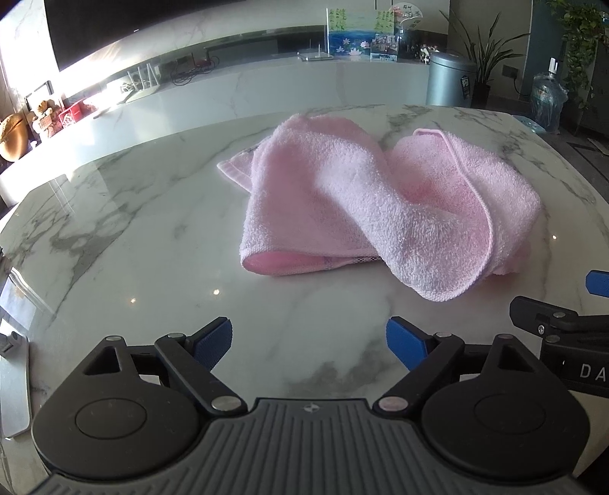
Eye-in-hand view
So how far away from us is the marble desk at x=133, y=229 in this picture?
About 10.4 in.
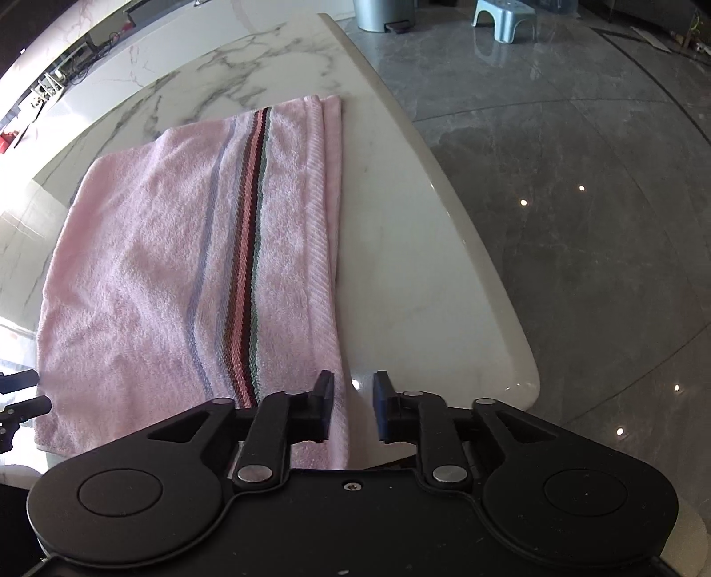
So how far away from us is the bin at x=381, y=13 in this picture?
About 34.9 in.
